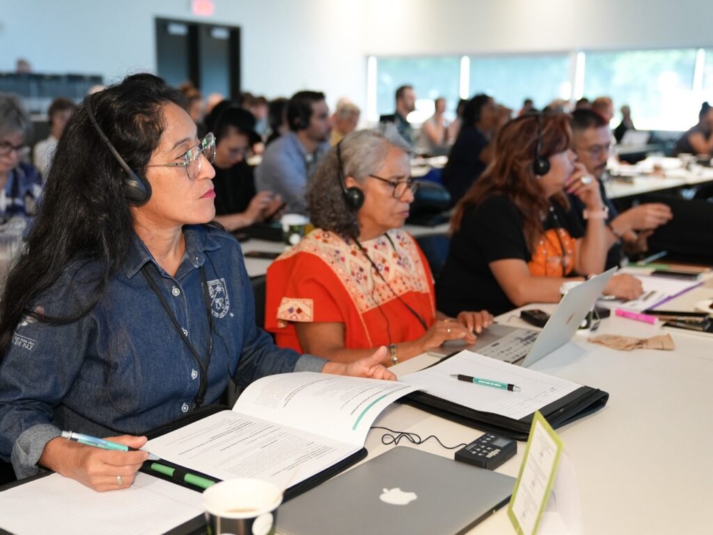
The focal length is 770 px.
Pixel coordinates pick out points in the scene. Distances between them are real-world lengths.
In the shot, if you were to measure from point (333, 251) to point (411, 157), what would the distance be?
463 millimetres

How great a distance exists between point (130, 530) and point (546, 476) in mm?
544

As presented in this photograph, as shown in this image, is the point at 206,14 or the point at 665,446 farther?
the point at 206,14

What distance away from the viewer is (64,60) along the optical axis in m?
9.49

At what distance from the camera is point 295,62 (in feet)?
41.4

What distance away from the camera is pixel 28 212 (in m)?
3.38

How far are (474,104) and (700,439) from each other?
17.7 ft

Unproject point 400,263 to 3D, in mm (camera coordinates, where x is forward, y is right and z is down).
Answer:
(2355, 135, -12)

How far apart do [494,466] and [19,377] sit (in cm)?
82

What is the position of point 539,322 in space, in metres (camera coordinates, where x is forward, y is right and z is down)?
(2.15, 0.51, 0.15)

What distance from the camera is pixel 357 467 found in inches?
48.9

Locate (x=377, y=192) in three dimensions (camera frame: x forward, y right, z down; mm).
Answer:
(2252, 60, -218)

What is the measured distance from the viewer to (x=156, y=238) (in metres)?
1.57

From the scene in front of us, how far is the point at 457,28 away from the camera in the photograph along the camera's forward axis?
12883mm

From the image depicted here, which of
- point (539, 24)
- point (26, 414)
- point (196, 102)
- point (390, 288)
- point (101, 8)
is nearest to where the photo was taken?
point (26, 414)

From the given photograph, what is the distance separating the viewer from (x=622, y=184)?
5.61 meters

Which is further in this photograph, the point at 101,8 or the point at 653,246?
the point at 101,8

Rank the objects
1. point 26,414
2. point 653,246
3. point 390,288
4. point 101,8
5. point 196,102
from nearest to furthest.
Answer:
point 26,414, point 390,288, point 653,246, point 196,102, point 101,8

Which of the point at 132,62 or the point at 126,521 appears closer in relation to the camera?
the point at 126,521

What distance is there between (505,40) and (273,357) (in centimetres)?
1163

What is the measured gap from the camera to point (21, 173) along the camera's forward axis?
347 cm

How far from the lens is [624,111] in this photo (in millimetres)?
10453

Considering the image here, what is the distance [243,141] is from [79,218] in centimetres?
302
